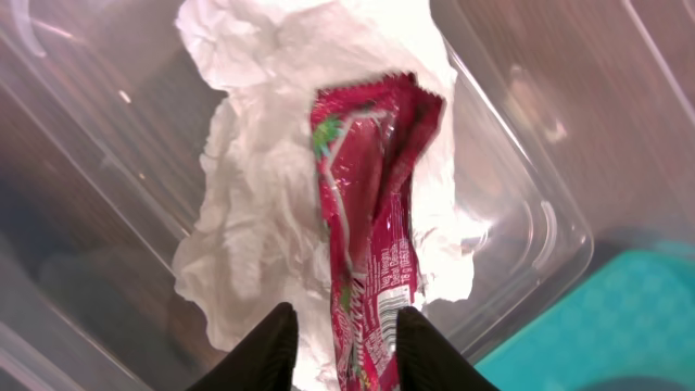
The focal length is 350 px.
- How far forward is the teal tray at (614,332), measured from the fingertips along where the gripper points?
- Approx. 3.5 in.
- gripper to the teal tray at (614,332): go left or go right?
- Right.
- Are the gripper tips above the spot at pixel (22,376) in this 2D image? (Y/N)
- Y.
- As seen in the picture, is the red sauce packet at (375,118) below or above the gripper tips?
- Above.
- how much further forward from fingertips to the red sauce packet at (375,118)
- Approx. 2.2 in.
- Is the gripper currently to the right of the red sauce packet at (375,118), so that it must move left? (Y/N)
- N.
